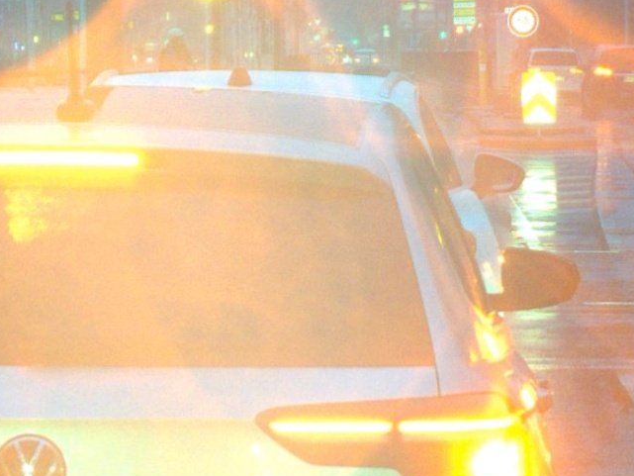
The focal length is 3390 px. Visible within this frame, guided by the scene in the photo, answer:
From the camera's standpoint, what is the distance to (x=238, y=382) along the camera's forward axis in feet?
17.1

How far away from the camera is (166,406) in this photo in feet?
17.1

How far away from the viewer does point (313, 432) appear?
5196 millimetres

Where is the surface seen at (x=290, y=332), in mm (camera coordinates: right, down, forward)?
(-41, 144, 5208)

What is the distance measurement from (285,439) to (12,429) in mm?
418

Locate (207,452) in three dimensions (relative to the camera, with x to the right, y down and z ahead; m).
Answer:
(-0.17, 0.32, 5.19)

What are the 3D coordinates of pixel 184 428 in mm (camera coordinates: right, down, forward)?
(-200, 288, 5171)

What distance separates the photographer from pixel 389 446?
517 centimetres

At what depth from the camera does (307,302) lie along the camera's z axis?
518 centimetres

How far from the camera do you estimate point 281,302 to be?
519cm

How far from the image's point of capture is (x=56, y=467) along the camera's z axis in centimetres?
518

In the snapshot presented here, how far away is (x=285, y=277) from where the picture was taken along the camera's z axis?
5190 mm

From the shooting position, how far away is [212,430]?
17.0 feet
